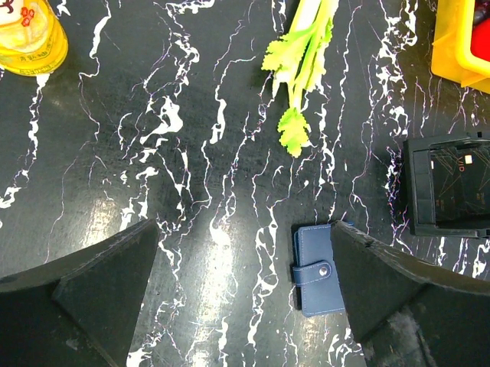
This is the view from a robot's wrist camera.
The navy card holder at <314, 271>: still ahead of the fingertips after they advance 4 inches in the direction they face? No.
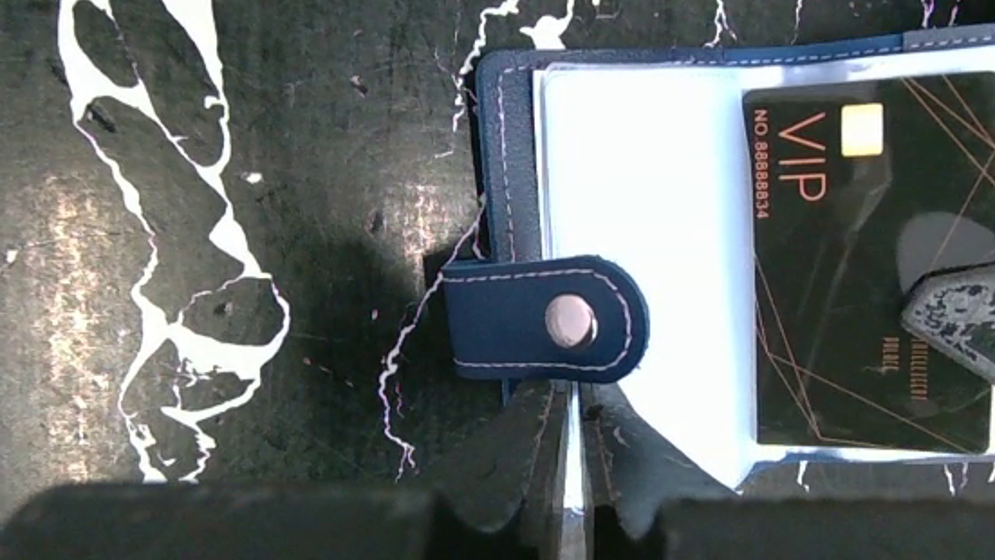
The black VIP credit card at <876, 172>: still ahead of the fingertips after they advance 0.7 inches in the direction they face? Yes.
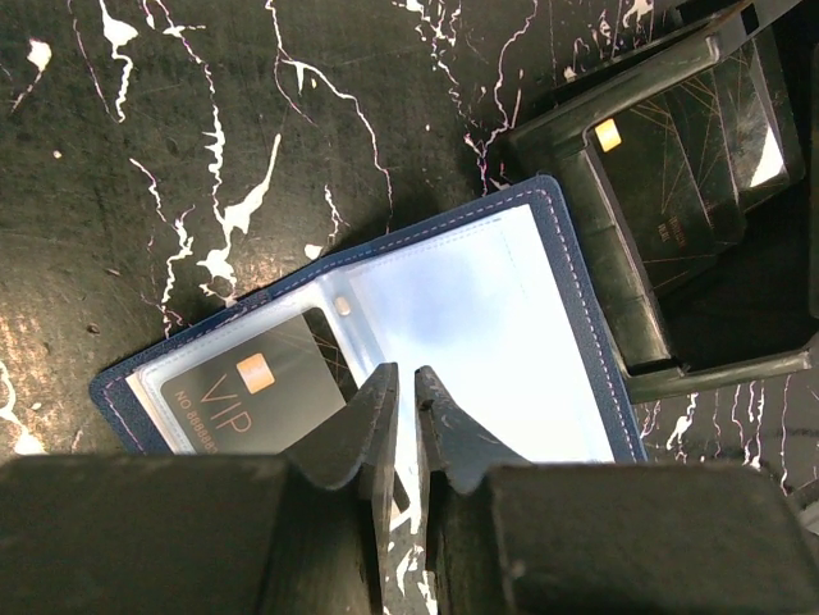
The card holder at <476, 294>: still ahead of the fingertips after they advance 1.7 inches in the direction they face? No.
